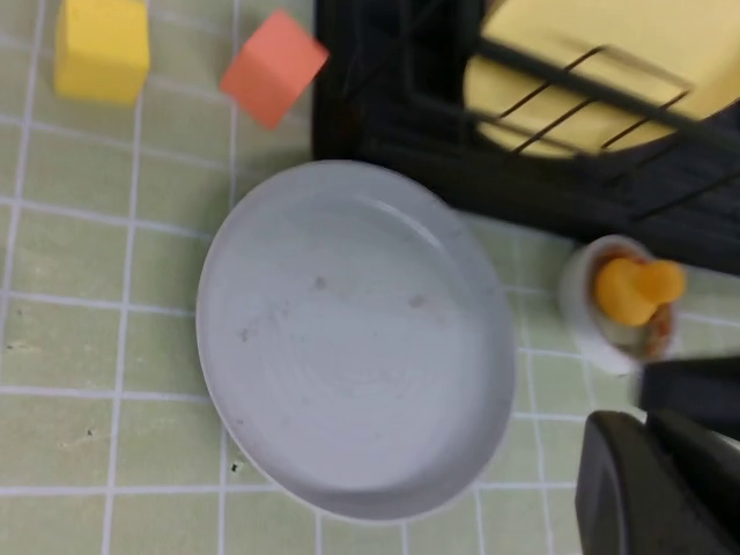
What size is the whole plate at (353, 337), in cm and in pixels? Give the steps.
Real span ~ 19.8 cm
Opposite edges: (356, 163), (356, 517)
Apparent span = 517 - 163 = 354 px
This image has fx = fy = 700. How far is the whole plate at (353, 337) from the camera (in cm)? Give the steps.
Distance from the camera = focal length * real span / apparent span = 700 * 19.8 / 354 = 39.2 cm
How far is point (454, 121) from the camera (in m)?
0.444
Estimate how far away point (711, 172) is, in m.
0.592
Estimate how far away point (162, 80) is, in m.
0.392
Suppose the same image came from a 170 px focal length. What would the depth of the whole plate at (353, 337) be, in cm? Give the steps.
Distance from the camera = focal length * real span / apparent span = 170 * 19.8 / 354 = 9.5 cm
